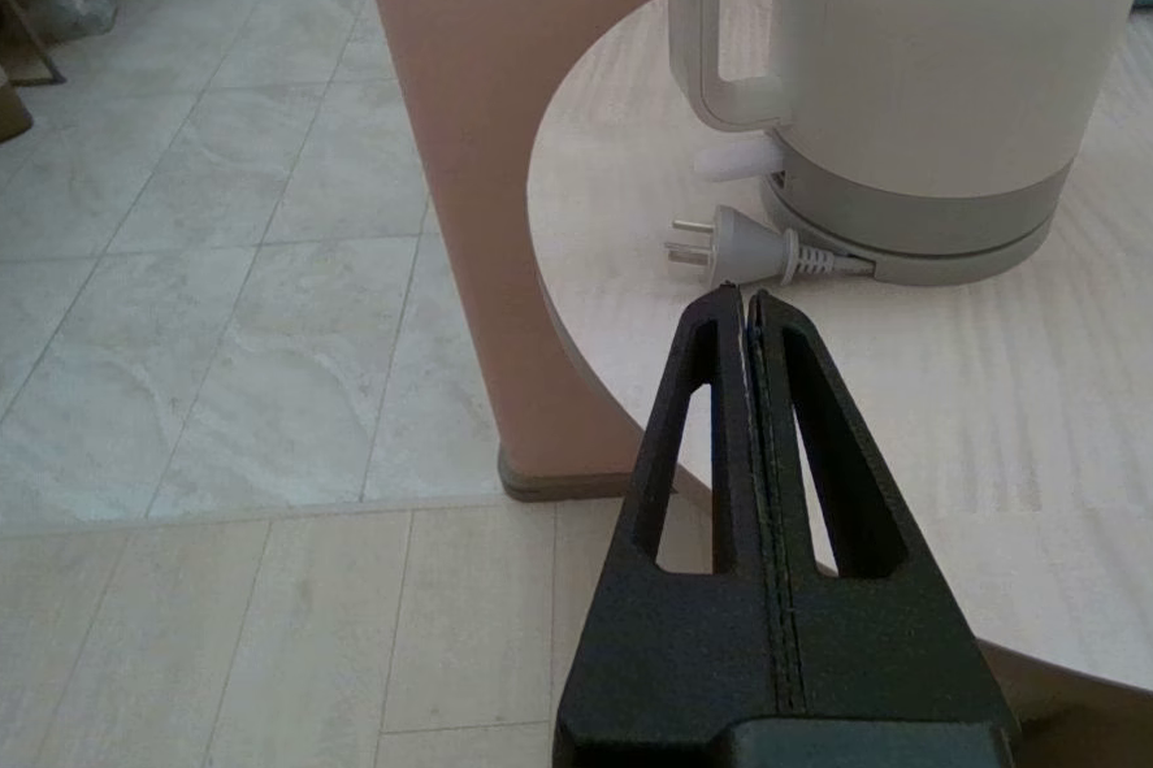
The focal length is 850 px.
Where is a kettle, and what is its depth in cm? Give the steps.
Location: (954, 48)
Edge pixels: (677, 83), (1102, 83)
Apparent span = 1102 − 677 = 425 px
Real span ≈ 16.6 cm
Depth = focal length × real span ÷ apparent span = 850 × 16.6 ÷ 425 = 33.2 cm
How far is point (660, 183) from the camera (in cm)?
43.1
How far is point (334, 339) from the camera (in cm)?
133.0
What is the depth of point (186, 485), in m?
1.173
